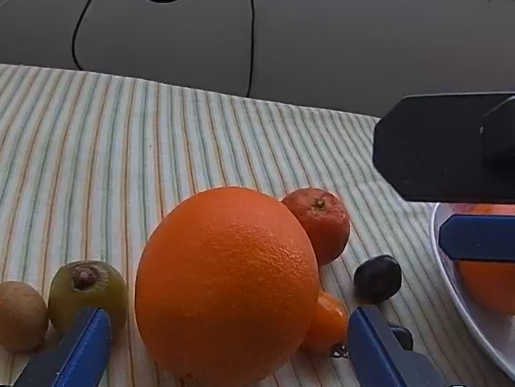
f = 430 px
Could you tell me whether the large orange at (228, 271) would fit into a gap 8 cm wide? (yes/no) Yes
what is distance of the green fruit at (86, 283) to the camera 14 cm
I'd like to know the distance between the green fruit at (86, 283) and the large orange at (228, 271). 5 cm
